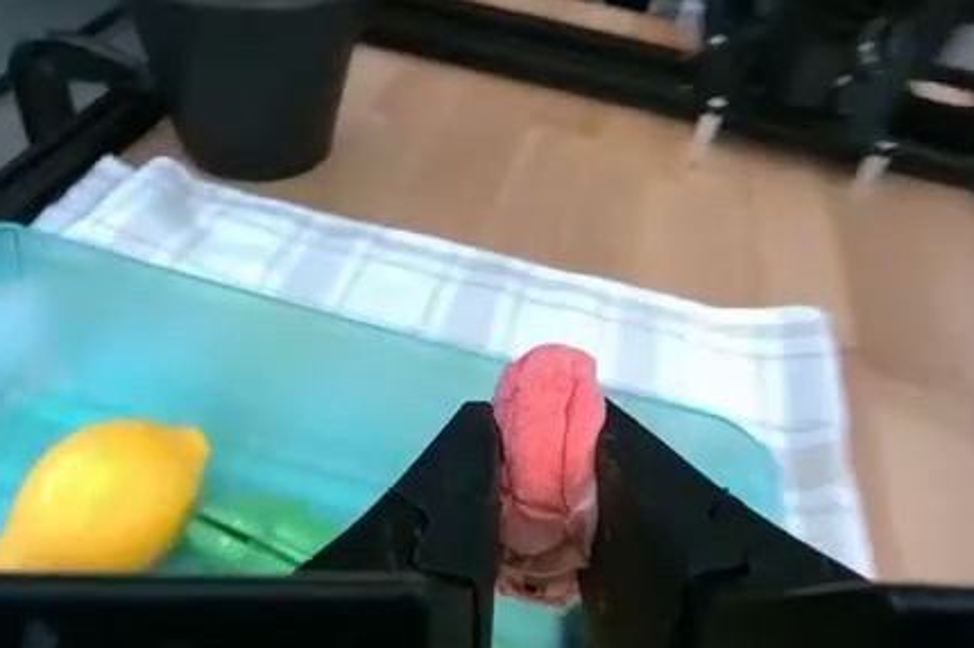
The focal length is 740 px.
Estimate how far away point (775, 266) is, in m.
0.387
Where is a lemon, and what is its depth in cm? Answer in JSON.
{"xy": [103, 510], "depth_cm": 19.7}
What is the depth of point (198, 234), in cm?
33.5
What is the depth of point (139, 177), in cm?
35.1
